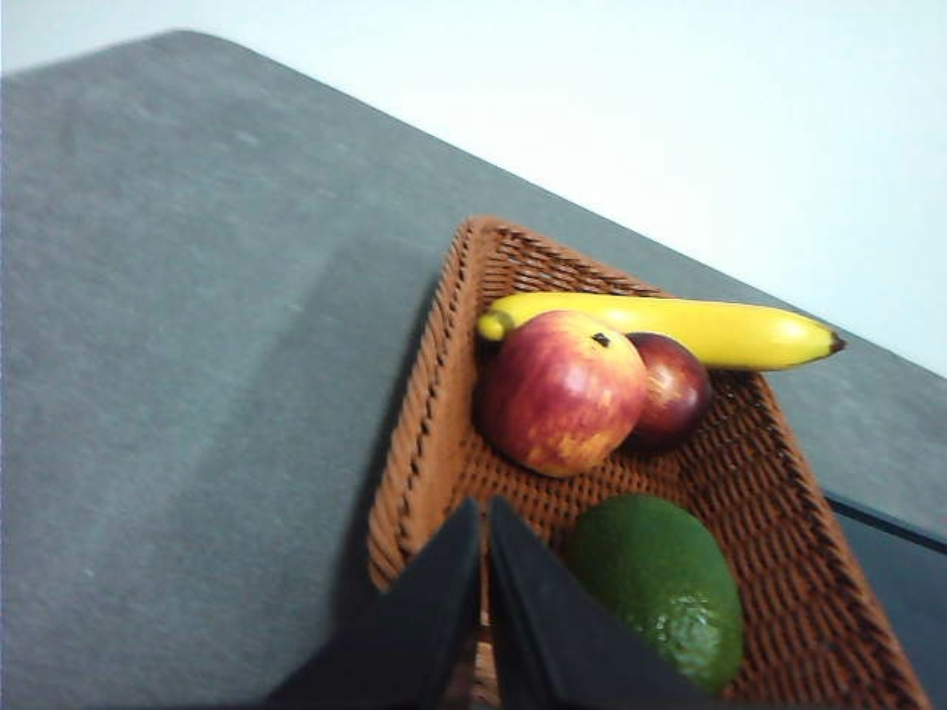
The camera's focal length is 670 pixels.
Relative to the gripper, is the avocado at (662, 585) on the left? No
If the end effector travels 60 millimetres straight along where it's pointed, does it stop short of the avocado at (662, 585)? Yes
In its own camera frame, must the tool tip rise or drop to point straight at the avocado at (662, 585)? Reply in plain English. From the wrist cam's viewpoint, getting the tool on the avocado at (662, 585) means going down.
